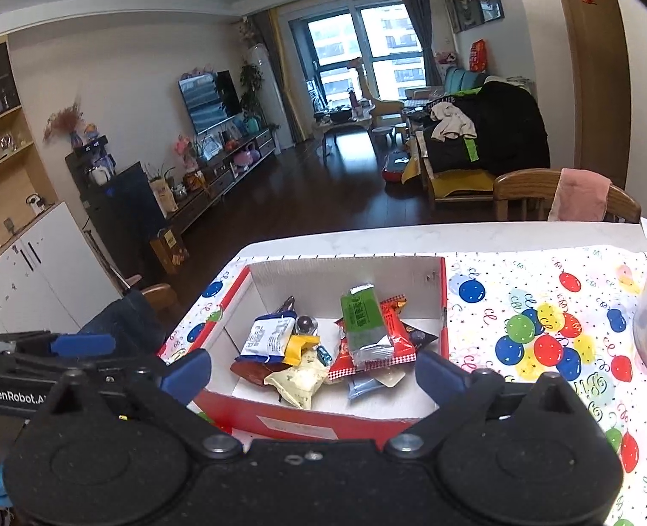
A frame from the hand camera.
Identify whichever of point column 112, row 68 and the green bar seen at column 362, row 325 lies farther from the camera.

point column 112, row 68

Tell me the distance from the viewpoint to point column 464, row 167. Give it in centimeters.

174.6 cm

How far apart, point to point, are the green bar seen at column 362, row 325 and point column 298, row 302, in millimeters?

151 mm

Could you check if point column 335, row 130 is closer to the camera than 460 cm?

yes

